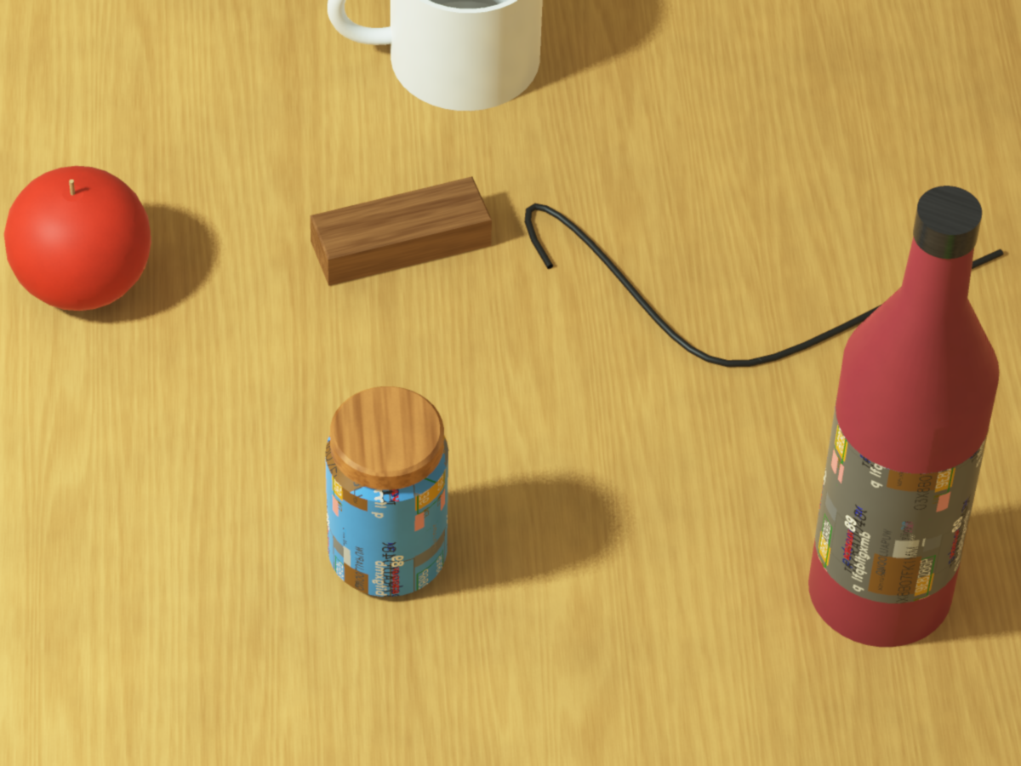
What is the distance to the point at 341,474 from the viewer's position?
1789 mm

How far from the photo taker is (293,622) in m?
1.844

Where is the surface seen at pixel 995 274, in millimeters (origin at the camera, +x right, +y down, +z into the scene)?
(273, -61, 2002)

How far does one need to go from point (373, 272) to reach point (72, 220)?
6.95 inches

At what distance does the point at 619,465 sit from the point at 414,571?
0.142 meters

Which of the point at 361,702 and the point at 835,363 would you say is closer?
the point at 361,702

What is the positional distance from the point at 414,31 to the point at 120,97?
0.179 m

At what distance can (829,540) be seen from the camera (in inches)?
71.02

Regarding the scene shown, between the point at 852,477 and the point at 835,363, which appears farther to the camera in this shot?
the point at 835,363

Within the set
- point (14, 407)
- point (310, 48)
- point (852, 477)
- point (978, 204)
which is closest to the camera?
point (978, 204)

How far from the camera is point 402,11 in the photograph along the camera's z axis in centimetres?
203.4

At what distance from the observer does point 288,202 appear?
2023 mm

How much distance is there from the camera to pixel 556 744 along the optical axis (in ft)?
5.910

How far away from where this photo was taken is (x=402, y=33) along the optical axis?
204.7cm

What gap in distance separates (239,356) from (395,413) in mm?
186

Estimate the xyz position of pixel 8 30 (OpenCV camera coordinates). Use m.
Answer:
(-0.297, -0.209, 2.101)

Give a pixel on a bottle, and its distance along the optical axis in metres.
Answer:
(907, 441), 1.706 metres

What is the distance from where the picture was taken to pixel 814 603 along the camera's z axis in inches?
73.06
